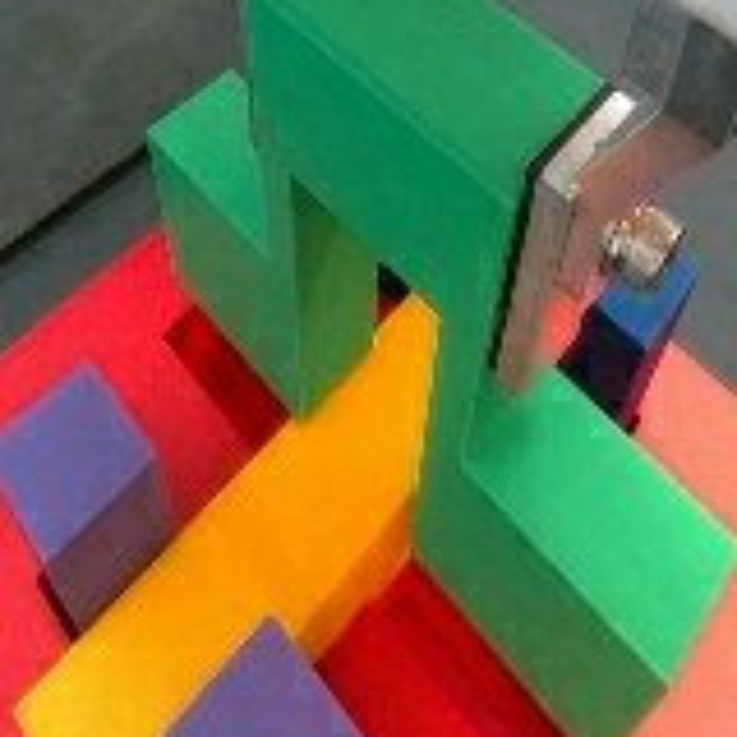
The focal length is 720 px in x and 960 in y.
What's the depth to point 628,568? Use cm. 14.8 cm.
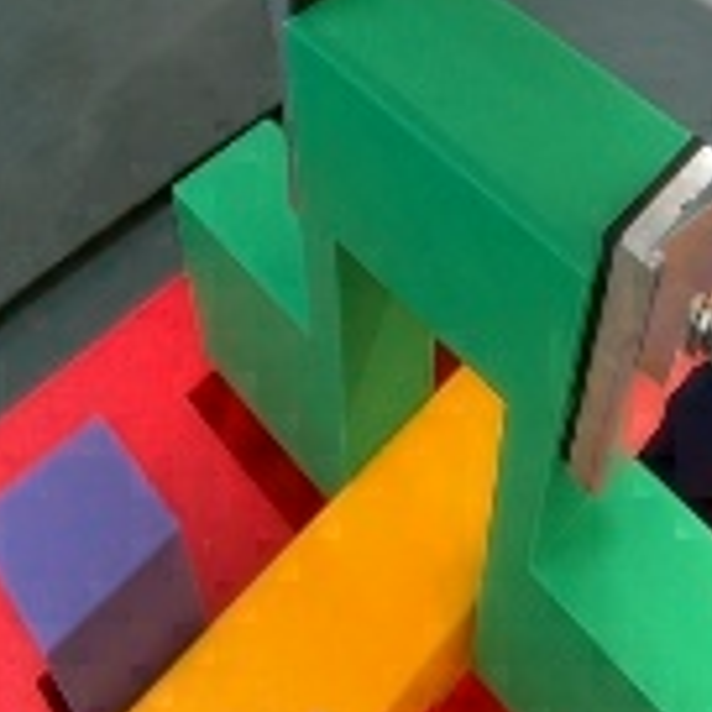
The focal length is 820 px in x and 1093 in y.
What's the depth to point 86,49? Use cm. 35.5 cm.
